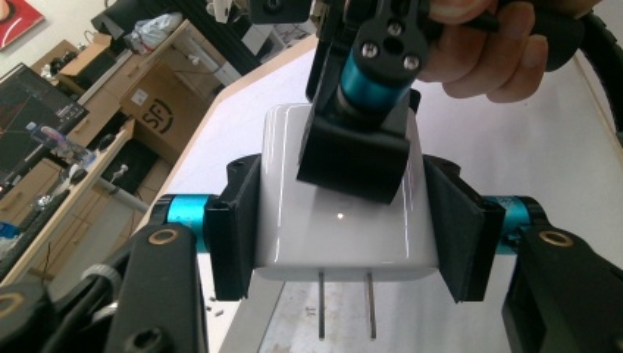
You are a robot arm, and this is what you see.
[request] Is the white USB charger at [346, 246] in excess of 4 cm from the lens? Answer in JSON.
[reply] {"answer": true}
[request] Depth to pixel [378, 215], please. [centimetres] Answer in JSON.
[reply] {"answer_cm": 8.8}
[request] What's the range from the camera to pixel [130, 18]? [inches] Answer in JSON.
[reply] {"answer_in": 112.5}
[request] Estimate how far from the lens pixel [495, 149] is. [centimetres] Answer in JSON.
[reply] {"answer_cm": 19.1}
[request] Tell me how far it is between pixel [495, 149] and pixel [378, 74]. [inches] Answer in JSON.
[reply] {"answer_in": 5.7}
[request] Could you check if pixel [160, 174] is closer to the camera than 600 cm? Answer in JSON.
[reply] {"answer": true}
